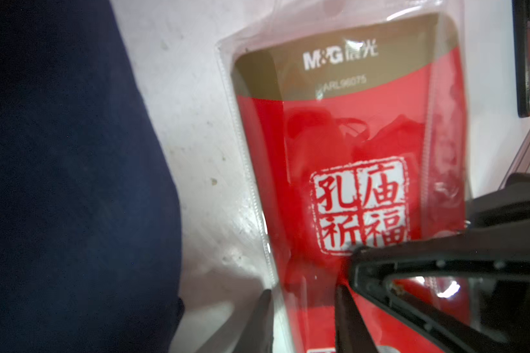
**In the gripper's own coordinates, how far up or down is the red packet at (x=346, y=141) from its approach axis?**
Up 6 cm.

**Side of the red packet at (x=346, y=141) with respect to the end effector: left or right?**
Right.

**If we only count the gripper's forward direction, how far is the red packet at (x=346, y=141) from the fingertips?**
Approximately 2 cm.

